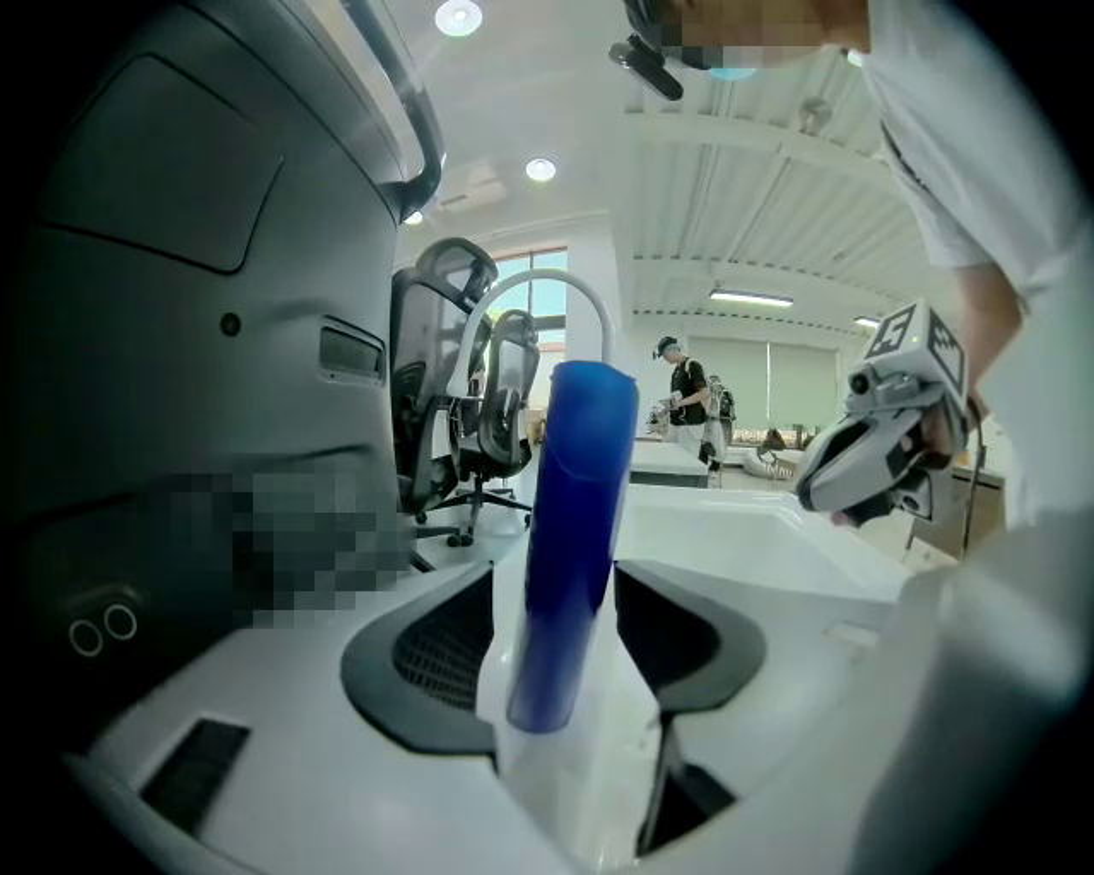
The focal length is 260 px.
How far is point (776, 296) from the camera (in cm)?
263.3
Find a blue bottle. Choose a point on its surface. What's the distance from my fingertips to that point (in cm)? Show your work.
Where the fingertips would meet: at (568, 554), depth ≈ 11.0 cm
Blue bottle: at (573, 530), depth ≈ 8.0 cm
Forward = object depth - fingertip depth = 8.0 - 11.0 = -3.0 cm
Right of the fingertips ≈ -0.1 cm
Down from the fingertips ≈ -2.3 cm
Distance = sqrt(forward^2 + right^2 + down^2) = sqrt((-3.0)^2 + (-0.1)^2 + (-2.3)^2) = 3.8 cm
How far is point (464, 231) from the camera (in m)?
4.68
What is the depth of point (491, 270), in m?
0.75
